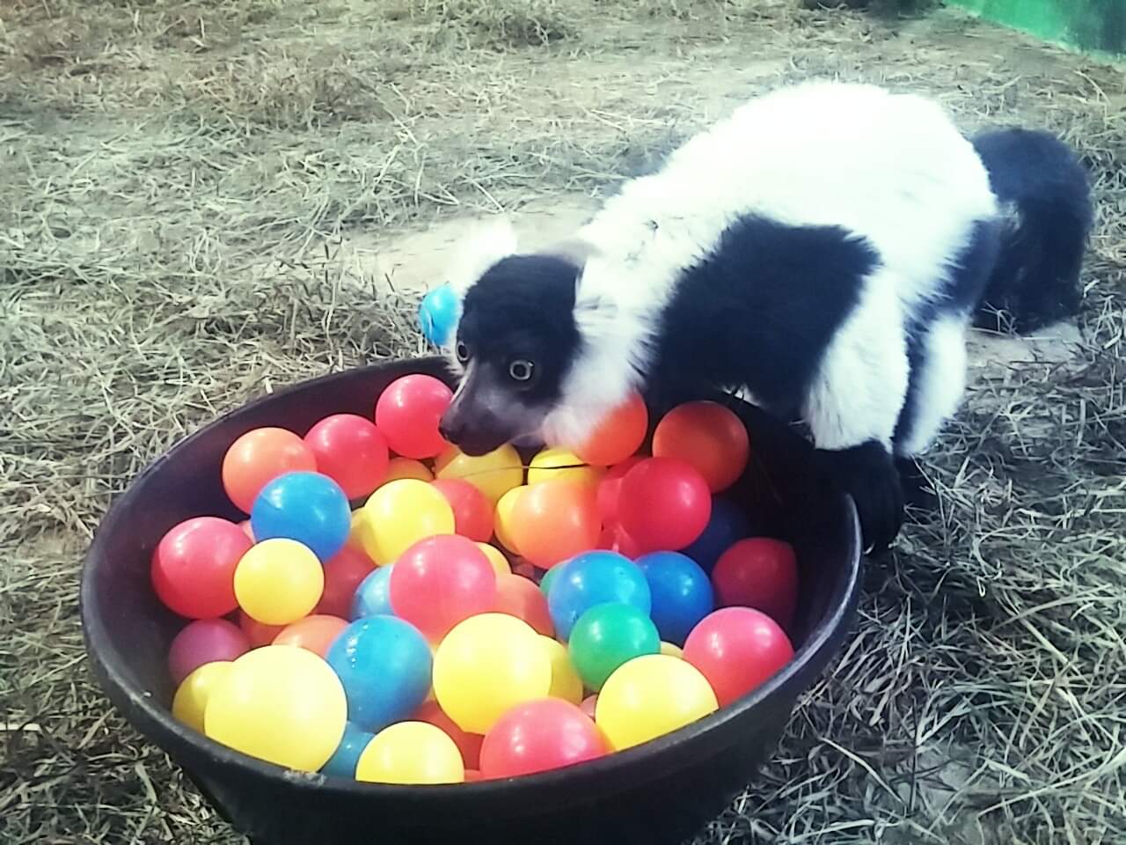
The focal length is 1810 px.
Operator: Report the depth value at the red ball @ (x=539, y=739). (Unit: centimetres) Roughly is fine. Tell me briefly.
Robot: Its depth is about 102 centimeters.
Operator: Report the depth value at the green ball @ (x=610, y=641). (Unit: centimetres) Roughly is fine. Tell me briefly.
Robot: Its depth is about 112 centimeters.
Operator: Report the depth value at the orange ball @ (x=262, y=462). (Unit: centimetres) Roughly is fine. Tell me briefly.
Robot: Its depth is about 127 centimeters.
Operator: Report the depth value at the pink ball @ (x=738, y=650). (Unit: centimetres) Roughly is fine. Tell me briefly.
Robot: Its depth is about 110 centimeters.
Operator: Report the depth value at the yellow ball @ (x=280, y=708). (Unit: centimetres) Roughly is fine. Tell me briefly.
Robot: Its depth is about 104 centimeters.
